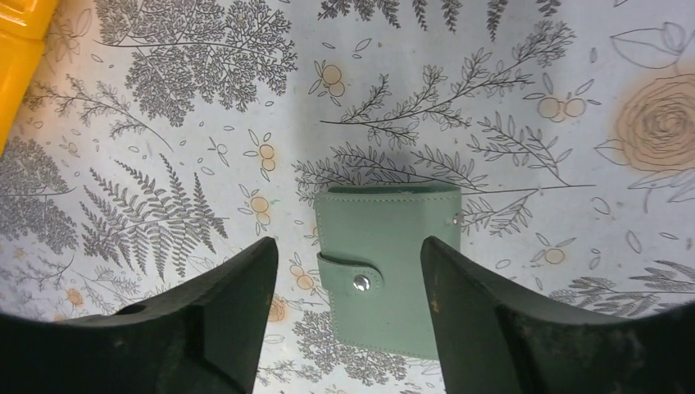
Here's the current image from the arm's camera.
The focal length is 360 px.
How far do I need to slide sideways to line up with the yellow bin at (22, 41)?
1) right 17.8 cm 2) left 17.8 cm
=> 2
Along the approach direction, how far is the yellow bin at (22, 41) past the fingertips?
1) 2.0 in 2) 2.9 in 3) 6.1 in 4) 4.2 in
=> 4
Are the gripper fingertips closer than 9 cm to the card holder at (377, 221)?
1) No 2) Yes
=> 2
